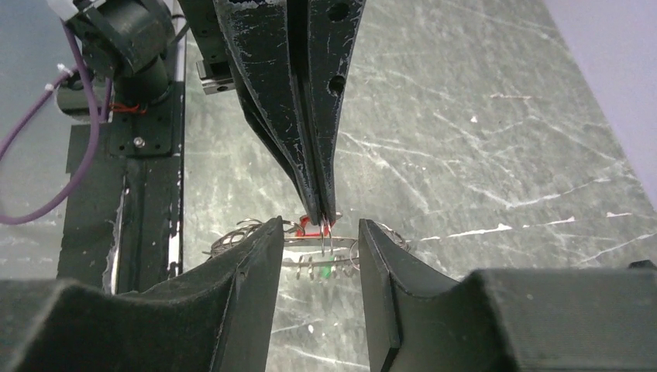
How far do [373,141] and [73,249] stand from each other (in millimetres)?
382

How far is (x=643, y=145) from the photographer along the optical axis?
0.551m

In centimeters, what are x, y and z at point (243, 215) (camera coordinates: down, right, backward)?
(3.7, -11.0, -40.9)

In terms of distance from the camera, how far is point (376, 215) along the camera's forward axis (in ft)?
1.447

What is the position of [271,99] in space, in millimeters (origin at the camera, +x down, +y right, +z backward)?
(-34, -25, -134)

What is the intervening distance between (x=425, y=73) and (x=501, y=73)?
0.490 ft

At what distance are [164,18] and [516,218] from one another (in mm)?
509

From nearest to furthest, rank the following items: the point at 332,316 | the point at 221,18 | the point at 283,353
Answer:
the point at 221,18
the point at 283,353
the point at 332,316

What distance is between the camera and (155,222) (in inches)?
15.15

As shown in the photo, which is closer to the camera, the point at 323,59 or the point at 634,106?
the point at 323,59

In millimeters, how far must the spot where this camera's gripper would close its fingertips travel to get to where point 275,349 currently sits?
268

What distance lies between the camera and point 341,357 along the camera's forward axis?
366 millimetres

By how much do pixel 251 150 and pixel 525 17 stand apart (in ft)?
2.029

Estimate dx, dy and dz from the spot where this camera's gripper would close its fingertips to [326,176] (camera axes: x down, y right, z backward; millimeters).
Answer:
(-23, 2, -17)

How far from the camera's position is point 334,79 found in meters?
0.138

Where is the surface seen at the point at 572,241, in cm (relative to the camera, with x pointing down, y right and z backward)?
(8.2, 34.5, -48.2)

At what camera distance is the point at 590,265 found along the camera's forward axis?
47.1 cm

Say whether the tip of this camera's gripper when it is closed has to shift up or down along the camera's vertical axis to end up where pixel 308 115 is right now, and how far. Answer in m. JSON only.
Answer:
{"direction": "up", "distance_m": 0.049}

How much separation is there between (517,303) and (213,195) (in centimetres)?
41.4

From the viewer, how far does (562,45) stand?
2.158ft

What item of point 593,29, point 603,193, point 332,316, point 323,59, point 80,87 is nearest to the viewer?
point 323,59

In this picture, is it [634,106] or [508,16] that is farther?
[508,16]

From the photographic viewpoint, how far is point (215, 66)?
175 mm

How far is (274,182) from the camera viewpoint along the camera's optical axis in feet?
1.419

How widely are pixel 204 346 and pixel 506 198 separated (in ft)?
1.669

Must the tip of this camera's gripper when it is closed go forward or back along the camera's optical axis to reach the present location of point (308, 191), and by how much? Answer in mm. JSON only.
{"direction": "forward", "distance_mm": 19}

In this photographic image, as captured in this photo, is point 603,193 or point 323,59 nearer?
point 323,59
